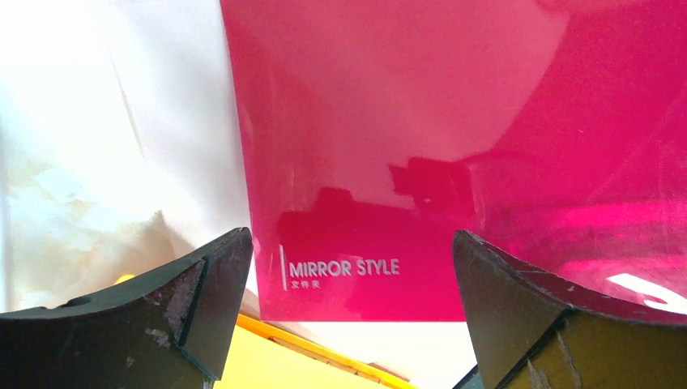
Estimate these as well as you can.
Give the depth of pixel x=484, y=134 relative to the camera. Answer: 16.3 cm, roughly.
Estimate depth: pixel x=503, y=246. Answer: That's 16.6 cm.
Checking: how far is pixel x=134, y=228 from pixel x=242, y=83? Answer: 9.5 cm or so.
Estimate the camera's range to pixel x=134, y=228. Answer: Estimated at 18.1 cm.
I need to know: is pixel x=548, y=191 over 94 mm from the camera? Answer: yes
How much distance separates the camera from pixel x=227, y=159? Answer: Around 18.3 cm.
